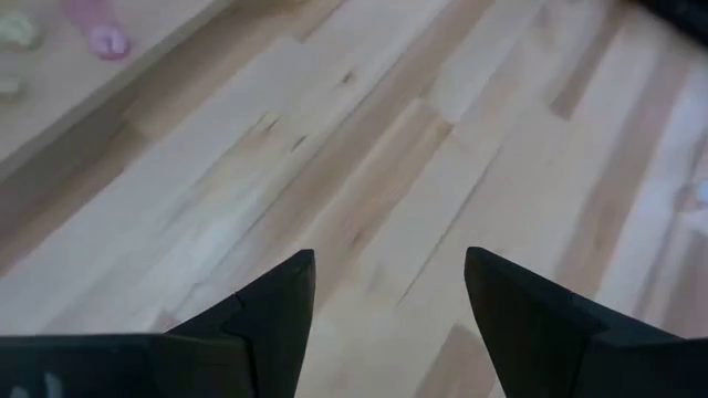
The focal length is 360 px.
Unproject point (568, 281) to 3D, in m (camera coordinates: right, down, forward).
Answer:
(0.174, 0.065, 0.295)

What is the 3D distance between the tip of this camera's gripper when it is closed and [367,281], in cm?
16.2

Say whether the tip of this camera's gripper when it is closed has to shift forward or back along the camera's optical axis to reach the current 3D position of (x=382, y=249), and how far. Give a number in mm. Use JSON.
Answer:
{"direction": "forward", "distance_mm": 167}

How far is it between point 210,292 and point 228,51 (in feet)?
0.665

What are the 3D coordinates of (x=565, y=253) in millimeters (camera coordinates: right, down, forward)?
(177, 43, 302)

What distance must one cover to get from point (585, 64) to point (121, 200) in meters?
0.454

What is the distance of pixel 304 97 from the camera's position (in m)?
0.306

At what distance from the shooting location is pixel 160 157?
269 mm

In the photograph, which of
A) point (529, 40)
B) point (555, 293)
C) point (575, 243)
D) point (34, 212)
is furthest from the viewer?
point (529, 40)

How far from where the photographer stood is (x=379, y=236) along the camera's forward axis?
0.918 feet

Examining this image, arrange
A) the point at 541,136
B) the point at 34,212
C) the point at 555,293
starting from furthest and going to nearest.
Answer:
the point at 541,136 > the point at 34,212 > the point at 555,293

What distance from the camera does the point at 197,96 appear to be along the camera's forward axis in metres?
0.289

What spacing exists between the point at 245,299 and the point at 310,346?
192mm

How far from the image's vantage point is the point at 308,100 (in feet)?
1.005

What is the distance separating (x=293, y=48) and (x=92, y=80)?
0.517 ft

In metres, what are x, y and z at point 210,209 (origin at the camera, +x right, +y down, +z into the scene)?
(-0.108, 0.005, 0.263)

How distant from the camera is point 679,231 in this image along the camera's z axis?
0.330 metres

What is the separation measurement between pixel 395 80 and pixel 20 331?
1.078 feet

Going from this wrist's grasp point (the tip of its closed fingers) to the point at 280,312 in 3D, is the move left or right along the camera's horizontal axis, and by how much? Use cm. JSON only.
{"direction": "left", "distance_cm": 2.6}

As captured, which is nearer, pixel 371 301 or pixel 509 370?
pixel 509 370

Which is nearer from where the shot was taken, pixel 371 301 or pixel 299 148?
pixel 371 301

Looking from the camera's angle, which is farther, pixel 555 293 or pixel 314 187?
pixel 314 187

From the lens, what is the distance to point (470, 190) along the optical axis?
0.306m

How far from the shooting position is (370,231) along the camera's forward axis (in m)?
0.279

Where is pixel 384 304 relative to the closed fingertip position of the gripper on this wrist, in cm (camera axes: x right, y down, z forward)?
(1.0, 5.6, 15.4)

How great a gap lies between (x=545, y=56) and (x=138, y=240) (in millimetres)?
411

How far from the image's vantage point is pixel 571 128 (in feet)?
1.135
